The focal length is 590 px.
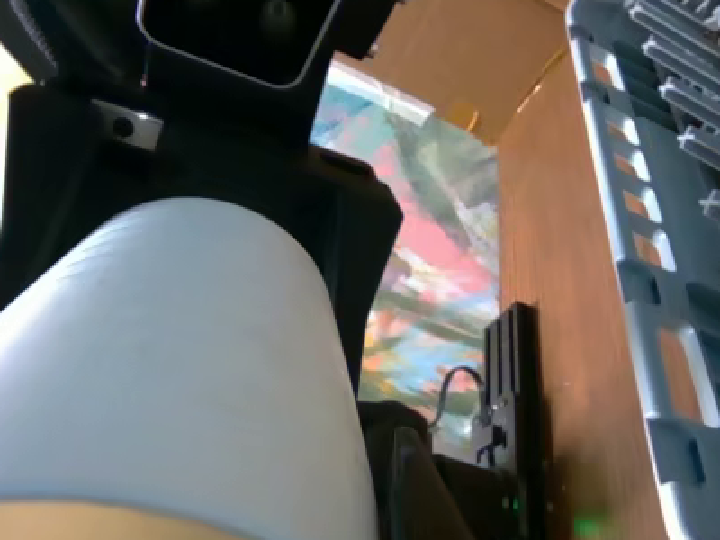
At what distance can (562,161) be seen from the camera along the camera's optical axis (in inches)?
25.21

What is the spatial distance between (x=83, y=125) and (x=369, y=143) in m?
0.791

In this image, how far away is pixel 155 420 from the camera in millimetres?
61

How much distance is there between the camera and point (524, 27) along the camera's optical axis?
2.354 feet

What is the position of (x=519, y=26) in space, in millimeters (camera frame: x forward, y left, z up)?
(717, -198, 302)

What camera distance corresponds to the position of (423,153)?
919 millimetres

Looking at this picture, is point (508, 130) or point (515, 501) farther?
point (508, 130)

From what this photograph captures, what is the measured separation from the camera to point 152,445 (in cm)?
5.8

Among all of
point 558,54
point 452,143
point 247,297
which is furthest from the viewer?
point 452,143

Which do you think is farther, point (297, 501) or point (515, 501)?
point (515, 501)

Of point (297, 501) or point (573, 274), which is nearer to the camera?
point (297, 501)

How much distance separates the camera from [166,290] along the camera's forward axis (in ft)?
0.278

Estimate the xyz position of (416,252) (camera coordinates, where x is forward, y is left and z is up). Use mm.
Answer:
(1070, -104, 31)

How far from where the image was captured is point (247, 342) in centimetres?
8.0

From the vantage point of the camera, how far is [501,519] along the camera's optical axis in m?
0.448

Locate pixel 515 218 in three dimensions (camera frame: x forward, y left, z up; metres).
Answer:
(0.701, -0.188, 0.062)

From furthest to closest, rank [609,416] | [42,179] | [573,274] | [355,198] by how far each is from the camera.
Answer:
[573,274]
[609,416]
[355,198]
[42,179]

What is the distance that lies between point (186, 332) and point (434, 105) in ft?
2.590

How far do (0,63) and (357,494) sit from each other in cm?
111.3

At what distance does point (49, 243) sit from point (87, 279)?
0.059 meters

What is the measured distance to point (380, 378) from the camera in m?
1.378

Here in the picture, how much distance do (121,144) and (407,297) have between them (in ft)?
3.348

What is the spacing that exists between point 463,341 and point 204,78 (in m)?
1.131
